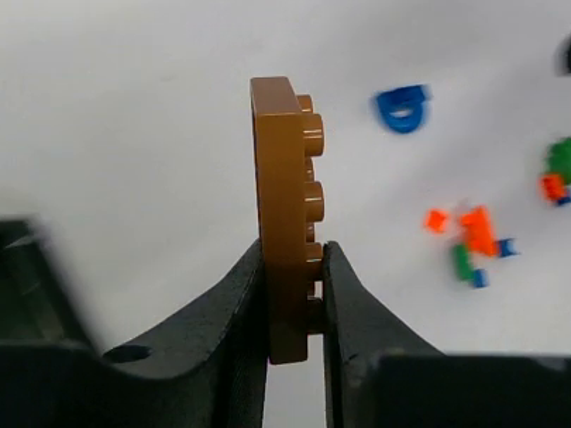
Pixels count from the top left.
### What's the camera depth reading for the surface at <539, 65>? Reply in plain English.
Somewhere near 58.5 cm.

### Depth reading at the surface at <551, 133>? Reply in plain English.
The surface at <551, 133> sits about 56.5 cm away.

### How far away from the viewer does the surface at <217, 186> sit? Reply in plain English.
It's roughly 42.2 cm from the lens.

